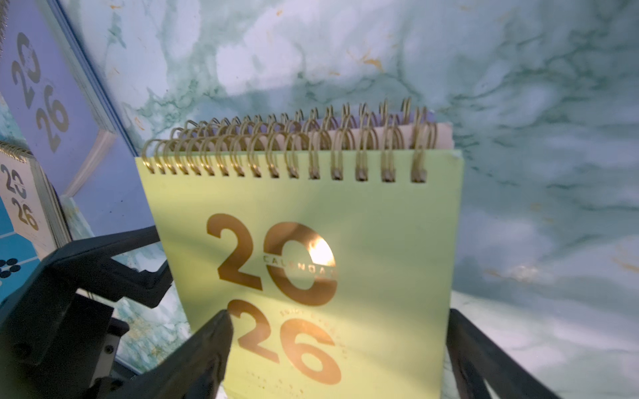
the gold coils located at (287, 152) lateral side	left
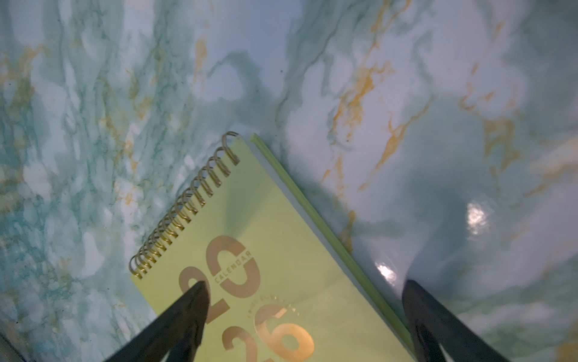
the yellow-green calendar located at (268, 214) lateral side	left
